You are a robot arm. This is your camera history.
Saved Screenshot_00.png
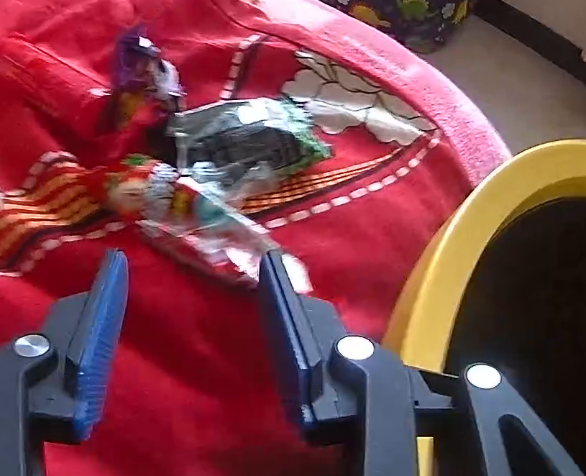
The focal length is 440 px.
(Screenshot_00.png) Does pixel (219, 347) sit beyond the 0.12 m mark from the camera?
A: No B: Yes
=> B
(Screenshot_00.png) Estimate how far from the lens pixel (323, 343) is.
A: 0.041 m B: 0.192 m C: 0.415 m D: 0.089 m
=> D
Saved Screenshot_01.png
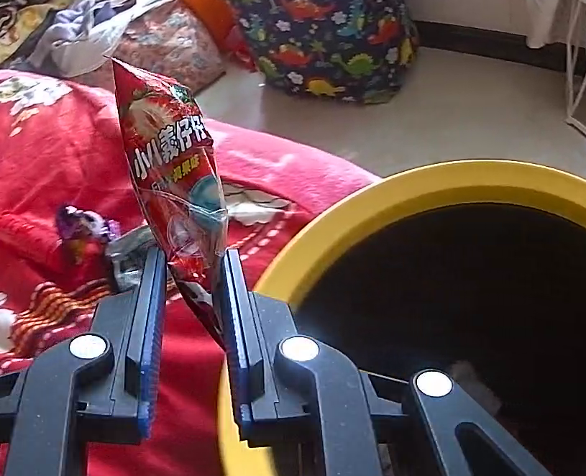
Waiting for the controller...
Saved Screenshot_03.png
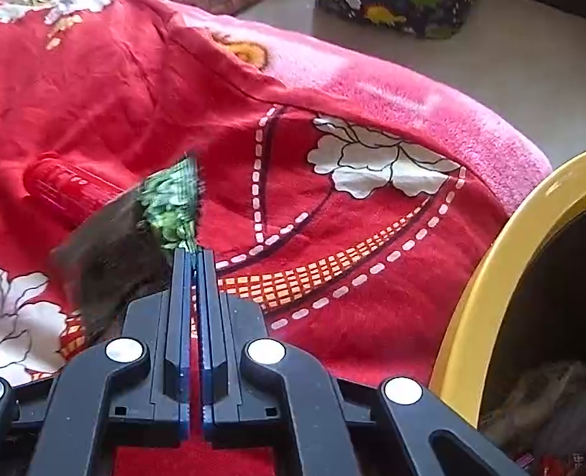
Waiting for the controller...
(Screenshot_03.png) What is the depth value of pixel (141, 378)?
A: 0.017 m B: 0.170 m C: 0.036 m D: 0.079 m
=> D
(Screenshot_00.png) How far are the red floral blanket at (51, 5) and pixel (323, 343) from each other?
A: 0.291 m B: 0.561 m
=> A
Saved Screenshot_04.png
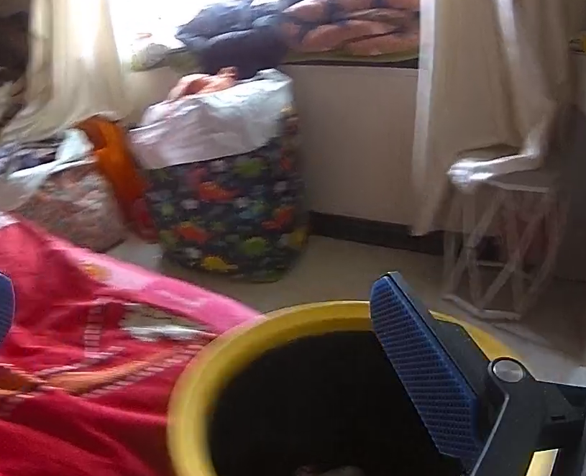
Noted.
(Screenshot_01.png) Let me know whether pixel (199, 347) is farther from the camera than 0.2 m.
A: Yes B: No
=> A
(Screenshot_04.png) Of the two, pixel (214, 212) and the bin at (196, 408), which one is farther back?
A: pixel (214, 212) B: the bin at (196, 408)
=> A
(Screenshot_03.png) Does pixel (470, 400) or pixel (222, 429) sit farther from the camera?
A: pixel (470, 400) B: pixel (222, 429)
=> A
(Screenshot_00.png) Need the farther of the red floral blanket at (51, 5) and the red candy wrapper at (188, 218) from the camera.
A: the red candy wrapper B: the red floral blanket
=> B
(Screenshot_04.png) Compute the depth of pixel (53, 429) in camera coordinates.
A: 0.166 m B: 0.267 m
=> B
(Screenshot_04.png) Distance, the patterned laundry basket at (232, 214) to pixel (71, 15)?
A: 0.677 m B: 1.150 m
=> B
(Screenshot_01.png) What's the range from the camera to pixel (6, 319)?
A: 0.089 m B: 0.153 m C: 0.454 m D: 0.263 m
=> D
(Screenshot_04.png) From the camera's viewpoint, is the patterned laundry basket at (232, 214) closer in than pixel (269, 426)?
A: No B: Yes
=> A
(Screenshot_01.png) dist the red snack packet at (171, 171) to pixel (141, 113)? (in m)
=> 0.020 m
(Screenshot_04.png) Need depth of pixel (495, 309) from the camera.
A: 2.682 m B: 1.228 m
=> B
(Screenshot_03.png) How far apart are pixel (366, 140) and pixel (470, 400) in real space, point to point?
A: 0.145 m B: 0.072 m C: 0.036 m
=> A
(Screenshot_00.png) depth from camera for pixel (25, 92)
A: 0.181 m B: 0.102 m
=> A
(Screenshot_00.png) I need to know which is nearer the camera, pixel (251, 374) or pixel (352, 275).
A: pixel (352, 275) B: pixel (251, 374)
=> B
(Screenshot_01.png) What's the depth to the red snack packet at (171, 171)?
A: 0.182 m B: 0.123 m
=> B
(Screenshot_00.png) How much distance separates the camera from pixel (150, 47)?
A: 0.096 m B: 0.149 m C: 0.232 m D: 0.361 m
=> B
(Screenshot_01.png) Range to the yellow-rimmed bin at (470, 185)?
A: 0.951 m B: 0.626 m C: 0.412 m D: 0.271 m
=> D
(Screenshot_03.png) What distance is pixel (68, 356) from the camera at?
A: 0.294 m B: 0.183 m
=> B
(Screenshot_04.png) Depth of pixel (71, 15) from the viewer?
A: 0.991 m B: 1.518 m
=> B
